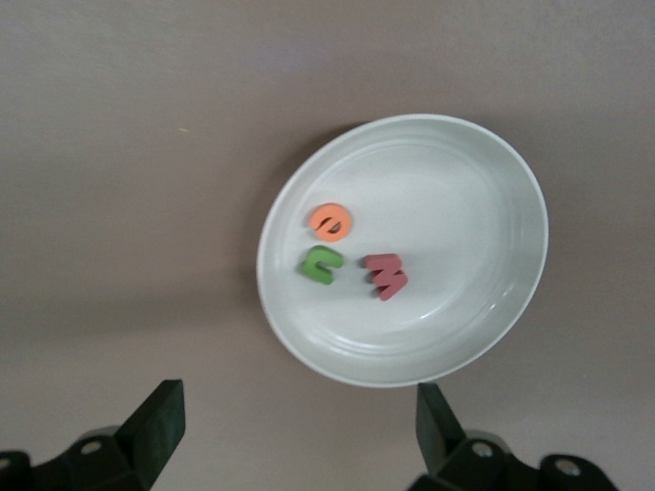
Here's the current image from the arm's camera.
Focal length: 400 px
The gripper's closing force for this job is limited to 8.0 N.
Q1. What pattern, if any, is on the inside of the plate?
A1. None, it is plain

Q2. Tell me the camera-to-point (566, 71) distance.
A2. around 25.1 centimetres

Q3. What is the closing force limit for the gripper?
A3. 8.0 N

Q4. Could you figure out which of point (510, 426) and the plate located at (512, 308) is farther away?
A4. point (510, 426)

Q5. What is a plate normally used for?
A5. It is used for serving or holding food.

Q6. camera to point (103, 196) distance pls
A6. around 24.9 centimetres

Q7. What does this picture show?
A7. Three small colored letters sit on a white plate on a plain surface, with two black gripper fingers at the bottom edge.

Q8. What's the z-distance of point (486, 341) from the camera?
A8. around 30.0 centimetres

